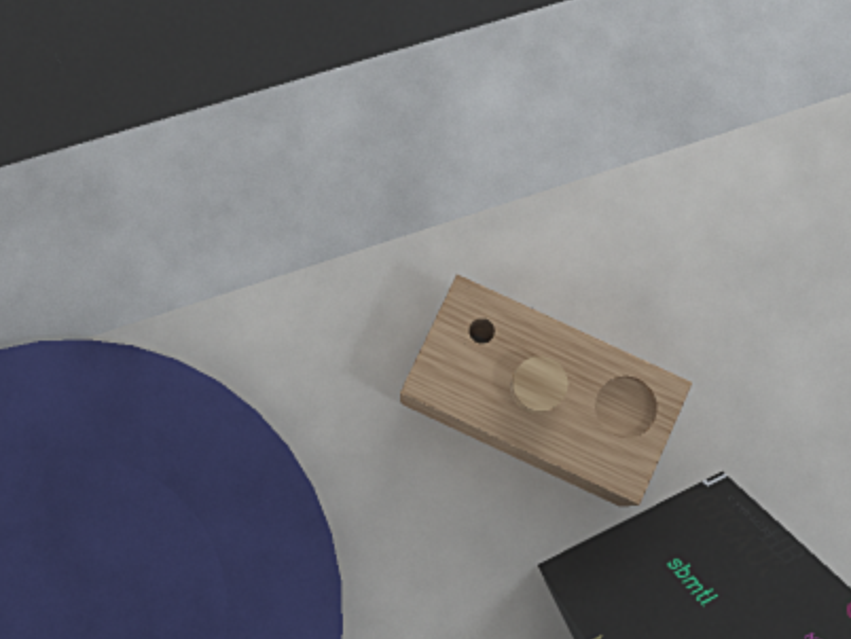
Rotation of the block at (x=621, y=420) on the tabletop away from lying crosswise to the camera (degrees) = 25
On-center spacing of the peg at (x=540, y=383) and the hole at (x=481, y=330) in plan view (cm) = 4
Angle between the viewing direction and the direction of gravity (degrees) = 11
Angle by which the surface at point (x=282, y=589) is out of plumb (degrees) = 80
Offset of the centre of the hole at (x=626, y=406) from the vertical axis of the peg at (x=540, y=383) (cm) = 4
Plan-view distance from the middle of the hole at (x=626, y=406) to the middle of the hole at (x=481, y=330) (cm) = 7
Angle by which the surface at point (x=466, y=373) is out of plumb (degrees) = 90
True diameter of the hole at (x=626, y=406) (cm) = 3
